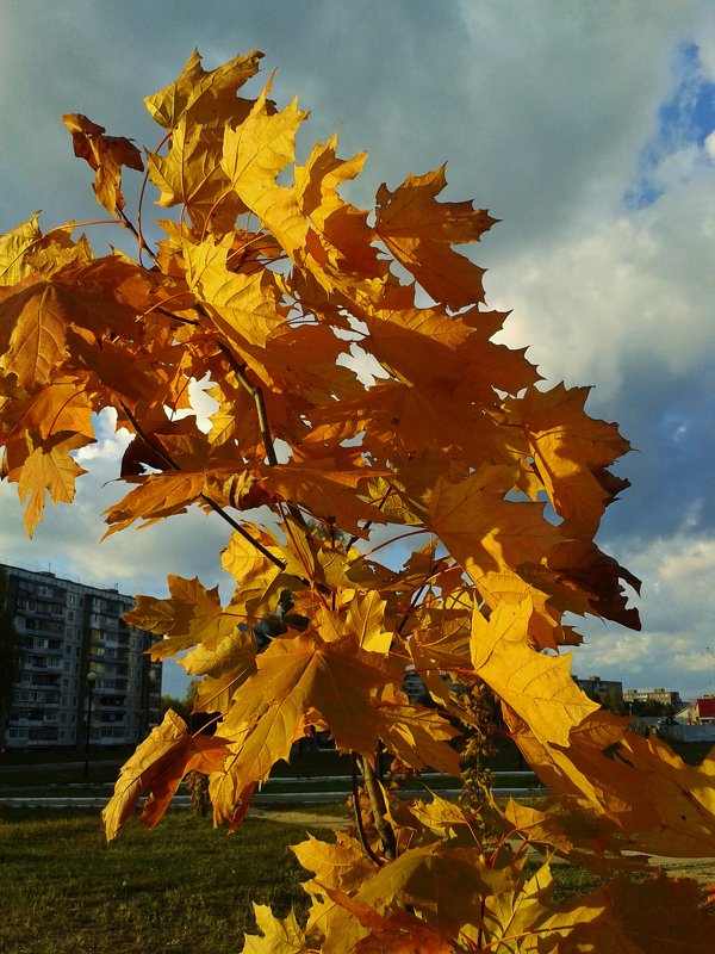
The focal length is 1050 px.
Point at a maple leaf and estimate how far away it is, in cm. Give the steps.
Position in the image: (293, 699)
Edge pixels: (212, 790), (365, 658)
Size in pixels = √((365 − 212)² + (790 − 658)²) = 202 px
True size ≈ 13.8 cm
Distance from the camera = focal length × true size ÷ size in pixels = 1050 × 13.8 ÷ 202 = 71.7 cm
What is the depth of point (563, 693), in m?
0.679
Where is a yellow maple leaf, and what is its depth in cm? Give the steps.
Position in the image: (570, 453)
Edge pixels: (543, 391), (597, 527)
Size in pixels = √((597 − 543)² + (527 − 391)²) = 146 px
True size ≈ 12.1 cm
Distance from the camera = focal length × true size ÷ size in pixels = 1050 × 12.1 ÷ 146 = 87.0 cm
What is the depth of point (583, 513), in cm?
87.2
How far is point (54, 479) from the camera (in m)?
0.983
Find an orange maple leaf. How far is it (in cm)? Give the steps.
Position in the image: (104, 158)
Edge pixels: (78, 112), (124, 204)
Size in pixels = √((124 − 78)² + (204 − 112)²) = 103 px
True size ≈ 9.3 cm
Distance from the camera = focal length × true size ÷ size in pixels = 1050 × 9.3 ÷ 103 = 94.8 cm
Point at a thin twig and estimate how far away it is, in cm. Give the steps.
Position in the image: (203, 496)
Edge pixels: (119, 402), (284, 569)
Size in pixels = √((284 − 119)² + (569 − 402)²) = 235 px
True size ≈ 18.9 cm
Distance from the camera = focal length × true size ÷ size in pixels = 1050 × 18.9 ÷ 235 = 84.4 cm
